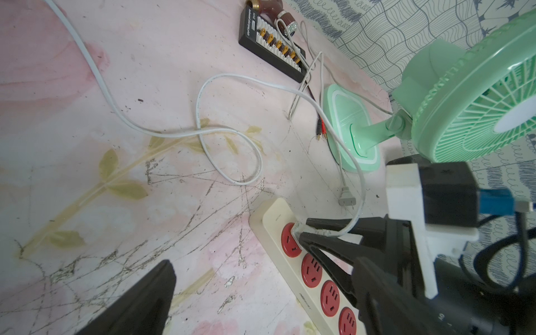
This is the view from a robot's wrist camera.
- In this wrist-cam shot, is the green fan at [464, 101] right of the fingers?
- Yep
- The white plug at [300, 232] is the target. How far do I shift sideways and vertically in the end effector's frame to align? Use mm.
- Shift 41 mm right and 74 mm down.
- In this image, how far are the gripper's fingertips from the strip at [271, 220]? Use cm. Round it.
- I estimate 12 cm.
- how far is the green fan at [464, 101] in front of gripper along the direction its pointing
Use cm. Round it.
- About 17 cm along the axis.
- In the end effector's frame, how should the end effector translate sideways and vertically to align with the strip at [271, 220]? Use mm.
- Move 8 mm right and 65 mm down.
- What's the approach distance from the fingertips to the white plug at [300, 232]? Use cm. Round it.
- It's 10 cm.
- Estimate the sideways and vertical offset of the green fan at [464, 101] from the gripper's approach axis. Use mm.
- Shift 242 mm right and 48 mm up.
